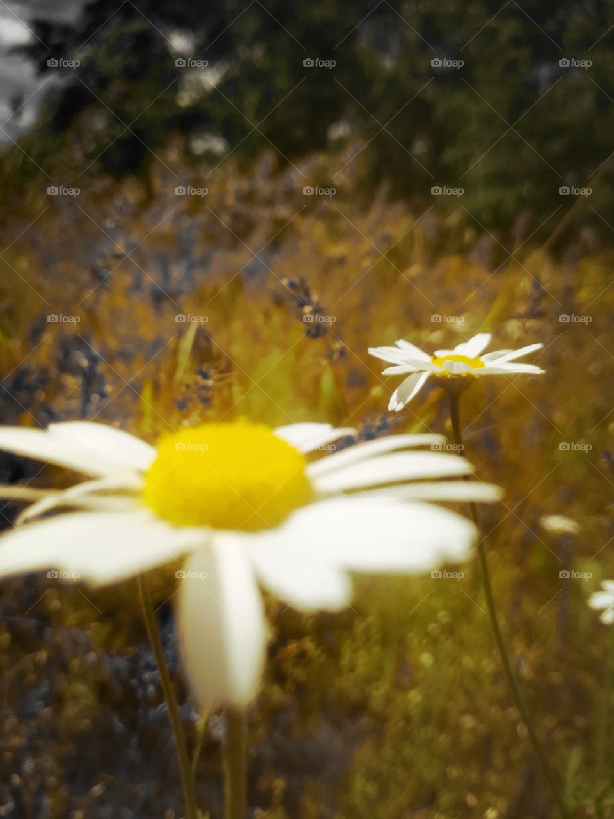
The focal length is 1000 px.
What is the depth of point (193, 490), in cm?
8.2
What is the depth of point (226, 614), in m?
0.07
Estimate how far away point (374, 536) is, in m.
0.08
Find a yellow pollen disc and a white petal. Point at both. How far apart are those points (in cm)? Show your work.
Yellow pollen disc: pixel (226, 477), depth ~ 8.3 cm
White petal: pixel (366, 537), depth ~ 7.6 cm
Offset across the image ~ 1.2 cm
Depth offset = 8.3 - 7.6 = 0.7 cm
Straight-line distance = sqrt(offset across the image**2 + depth offset**2) = sqrt(1.2**2 + 0.7**2) = 1.4 cm
